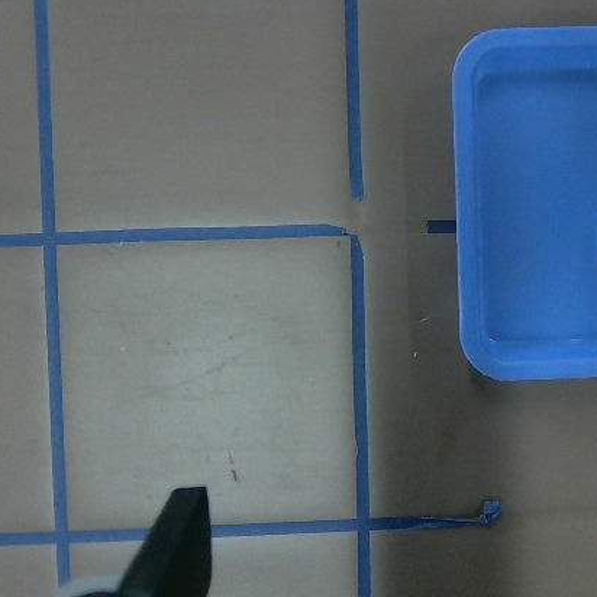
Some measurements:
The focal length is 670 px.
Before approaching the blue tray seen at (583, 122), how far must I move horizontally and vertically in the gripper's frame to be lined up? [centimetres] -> Right by 15.7 cm / up by 11.7 cm.
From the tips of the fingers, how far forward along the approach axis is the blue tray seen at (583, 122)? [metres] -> Around 0.391 m.
